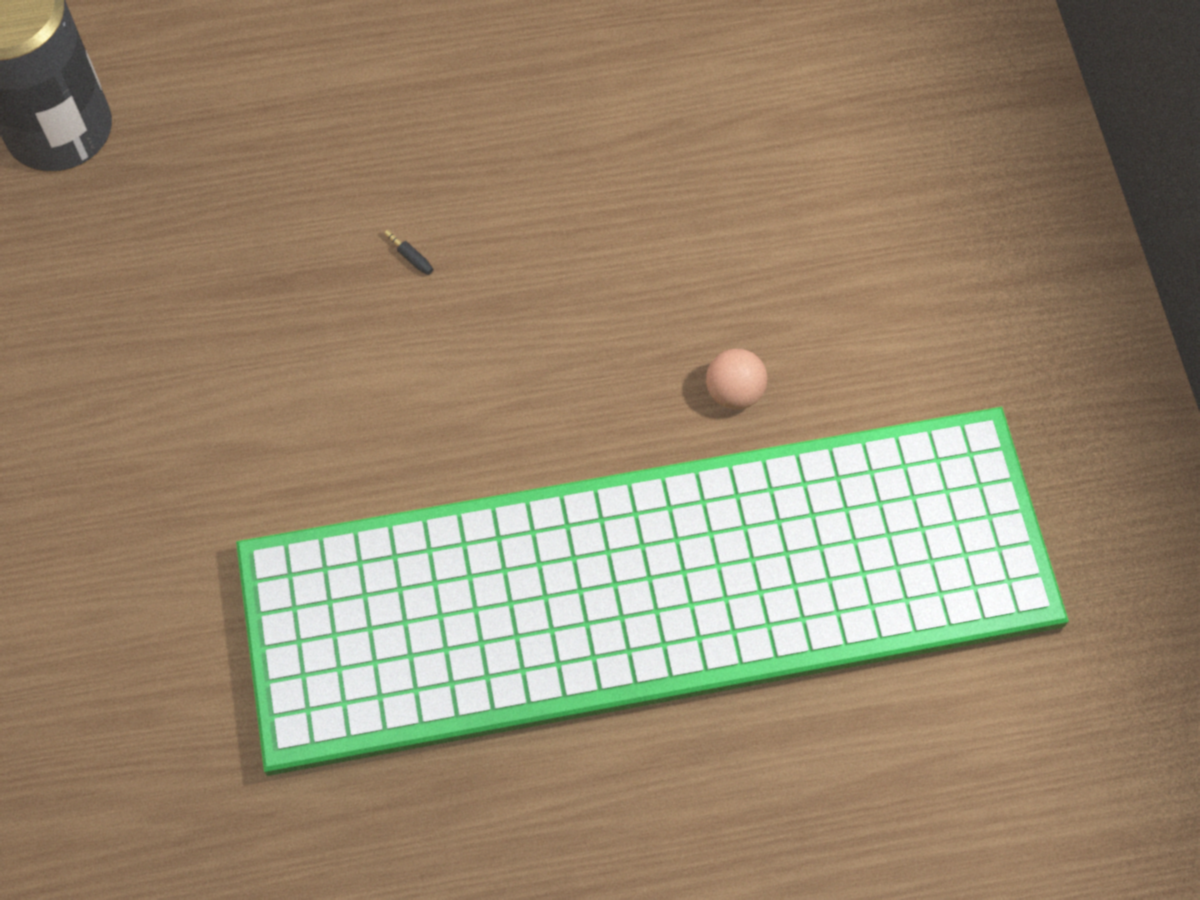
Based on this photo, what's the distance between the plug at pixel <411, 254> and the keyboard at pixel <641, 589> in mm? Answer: About 250 millimetres
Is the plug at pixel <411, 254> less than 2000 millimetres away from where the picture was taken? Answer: Yes
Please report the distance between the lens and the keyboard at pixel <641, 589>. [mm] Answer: About 987 millimetres
